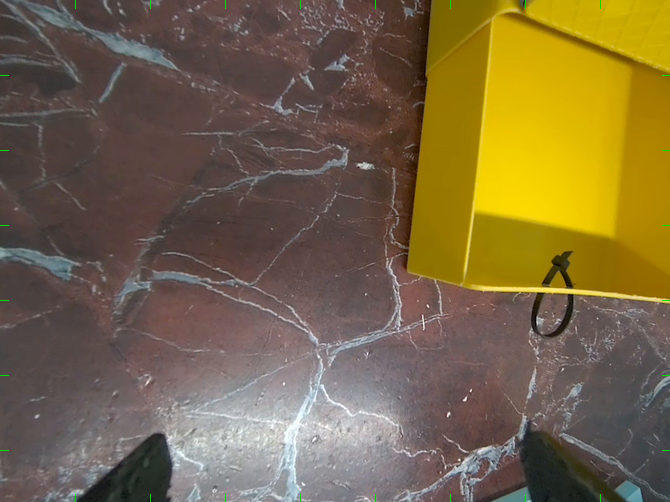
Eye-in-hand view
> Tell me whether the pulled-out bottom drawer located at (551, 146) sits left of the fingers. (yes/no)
no
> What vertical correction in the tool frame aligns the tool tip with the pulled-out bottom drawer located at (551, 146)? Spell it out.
up three centimetres
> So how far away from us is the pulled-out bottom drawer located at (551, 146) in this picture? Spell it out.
twenty-six centimetres
